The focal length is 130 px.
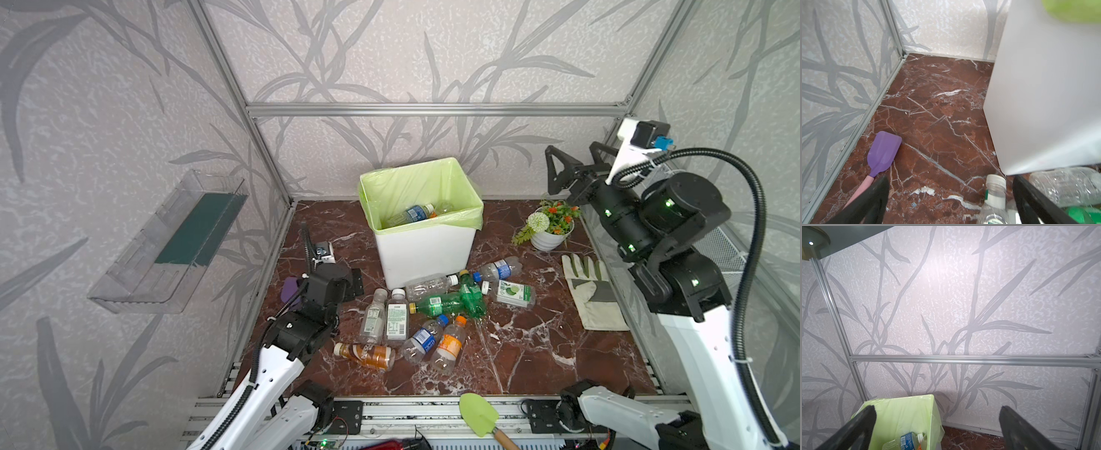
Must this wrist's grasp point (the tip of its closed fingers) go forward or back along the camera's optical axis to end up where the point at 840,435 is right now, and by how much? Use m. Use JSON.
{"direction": "back", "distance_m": 0.035}

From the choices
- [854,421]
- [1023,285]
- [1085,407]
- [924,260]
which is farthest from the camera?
[1085,407]

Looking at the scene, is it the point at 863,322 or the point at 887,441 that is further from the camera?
the point at 863,322

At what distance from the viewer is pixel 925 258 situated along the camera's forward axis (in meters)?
0.505

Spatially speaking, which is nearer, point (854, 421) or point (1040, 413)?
point (854, 421)

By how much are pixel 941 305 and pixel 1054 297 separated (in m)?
0.396

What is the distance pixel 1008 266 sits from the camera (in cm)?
46.5

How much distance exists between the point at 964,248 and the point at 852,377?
96.4cm

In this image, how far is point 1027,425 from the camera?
0.251 ft

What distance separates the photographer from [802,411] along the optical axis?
1.751ft

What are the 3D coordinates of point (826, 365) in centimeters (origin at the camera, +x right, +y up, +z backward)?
(-71.7, -14.7, -63.8)

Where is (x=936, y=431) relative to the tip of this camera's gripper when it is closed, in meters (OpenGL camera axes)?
(-0.033, -0.205, -0.272)

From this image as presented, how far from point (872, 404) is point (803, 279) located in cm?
70.2

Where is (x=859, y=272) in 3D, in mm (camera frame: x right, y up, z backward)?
(-464, 309, -579)

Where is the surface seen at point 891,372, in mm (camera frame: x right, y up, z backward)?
(-374, -200, -738)

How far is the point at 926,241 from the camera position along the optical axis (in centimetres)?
48.4

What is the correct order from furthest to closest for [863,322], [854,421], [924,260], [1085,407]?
[863,322] > [1085,407] > [924,260] > [854,421]

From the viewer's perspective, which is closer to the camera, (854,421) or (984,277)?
(854,421)

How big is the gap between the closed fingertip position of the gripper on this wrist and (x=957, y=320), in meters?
0.485

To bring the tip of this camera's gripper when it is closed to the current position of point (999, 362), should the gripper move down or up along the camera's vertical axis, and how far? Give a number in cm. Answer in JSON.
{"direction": "down", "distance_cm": 4.4}

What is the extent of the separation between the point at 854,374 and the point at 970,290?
882 mm

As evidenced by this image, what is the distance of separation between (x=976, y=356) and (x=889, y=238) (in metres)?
0.603

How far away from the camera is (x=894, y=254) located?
0.521 m

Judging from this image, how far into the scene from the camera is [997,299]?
50.5cm

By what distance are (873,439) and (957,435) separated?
39.9 cm

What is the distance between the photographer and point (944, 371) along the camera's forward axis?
2.150 feet

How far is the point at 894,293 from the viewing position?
58.1 cm
